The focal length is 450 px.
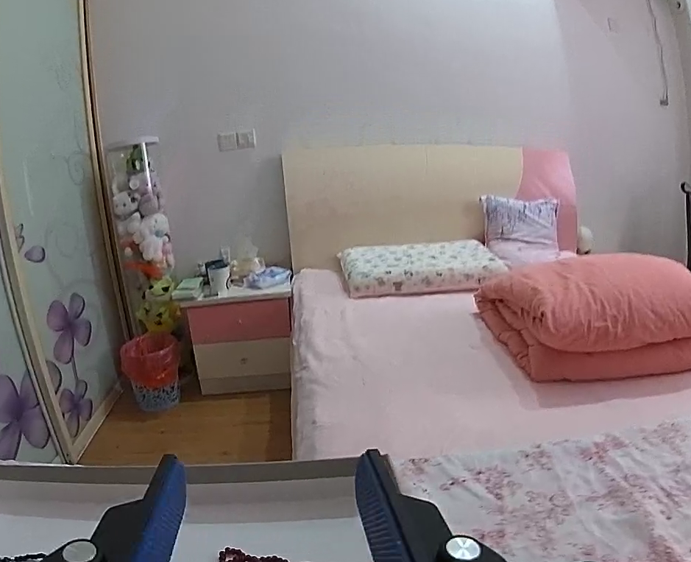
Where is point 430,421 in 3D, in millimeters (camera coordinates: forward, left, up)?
(913, -185, -288)

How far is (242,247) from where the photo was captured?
6.812ft

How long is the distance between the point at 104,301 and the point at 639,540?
2.10 m

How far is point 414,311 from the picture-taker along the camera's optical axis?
60.37 inches

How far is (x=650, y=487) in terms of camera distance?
26.4 centimetres

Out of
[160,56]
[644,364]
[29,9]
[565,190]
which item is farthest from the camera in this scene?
[565,190]

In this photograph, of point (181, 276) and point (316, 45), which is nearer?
point (316, 45)

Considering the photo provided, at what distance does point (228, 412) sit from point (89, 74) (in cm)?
173.4

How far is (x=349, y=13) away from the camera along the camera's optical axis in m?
1.90

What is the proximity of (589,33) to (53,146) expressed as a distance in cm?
273.4

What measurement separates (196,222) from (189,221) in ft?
0.12

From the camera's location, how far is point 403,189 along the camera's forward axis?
2.05 m

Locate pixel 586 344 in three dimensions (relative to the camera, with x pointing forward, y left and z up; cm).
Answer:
(97.3, -58.4, -12.7)

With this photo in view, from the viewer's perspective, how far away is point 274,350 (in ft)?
6.08

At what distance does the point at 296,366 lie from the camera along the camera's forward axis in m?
1.26

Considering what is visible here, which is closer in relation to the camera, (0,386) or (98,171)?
(0,386)

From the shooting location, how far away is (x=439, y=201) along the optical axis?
2.08 metres

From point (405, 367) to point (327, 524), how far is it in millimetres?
914

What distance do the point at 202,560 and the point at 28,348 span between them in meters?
1.40

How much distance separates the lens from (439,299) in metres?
1.62

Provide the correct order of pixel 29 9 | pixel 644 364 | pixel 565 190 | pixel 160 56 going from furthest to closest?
1. pixel 565 190
2. pixel 160 56
3. pixel 29 9
4. pixel 644 364

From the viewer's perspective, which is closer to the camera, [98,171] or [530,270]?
[530,270]

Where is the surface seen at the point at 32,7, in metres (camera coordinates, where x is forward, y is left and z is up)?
(1.249, 1.151, 1.169)
